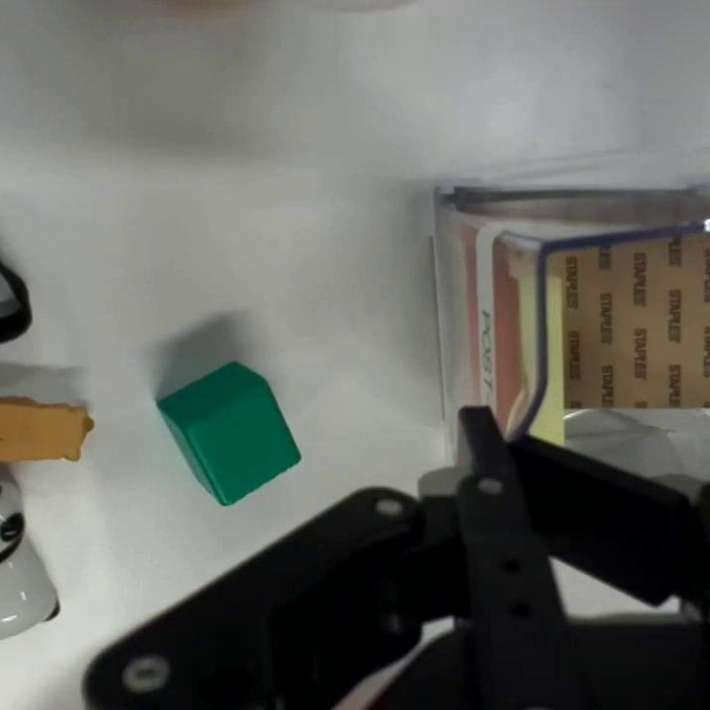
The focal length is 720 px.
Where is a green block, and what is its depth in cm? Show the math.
Location: (222, 415)
Opposite edges: (203, 377), (260, 485)
Size in pixels = √((260 − 203)² + (485 − 377)²) = 122 px
Real size ≈ 4.0 cm
Depth = focal length × real size / size in pixels = 720 × 4.0 / 122 = 23.6 cm
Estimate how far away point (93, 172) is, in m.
0.207
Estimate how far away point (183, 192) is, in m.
0.221
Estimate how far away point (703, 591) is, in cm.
9.4
